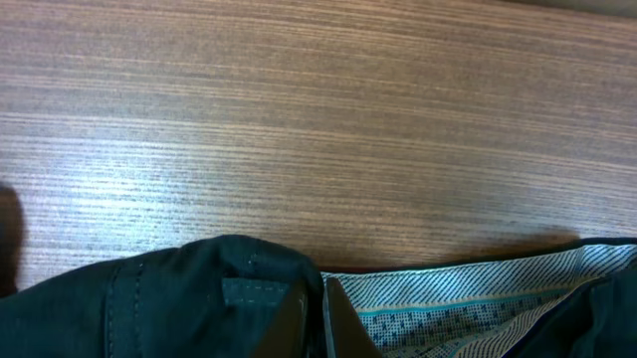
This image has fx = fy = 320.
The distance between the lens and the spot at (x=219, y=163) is 0.18 m.
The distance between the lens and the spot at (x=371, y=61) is 0.19 m.
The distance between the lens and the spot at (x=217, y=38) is 0.19 m.
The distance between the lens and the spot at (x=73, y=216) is 0.17 m.
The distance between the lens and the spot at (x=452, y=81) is 0.19 m.
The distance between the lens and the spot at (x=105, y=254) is 0.17 m.
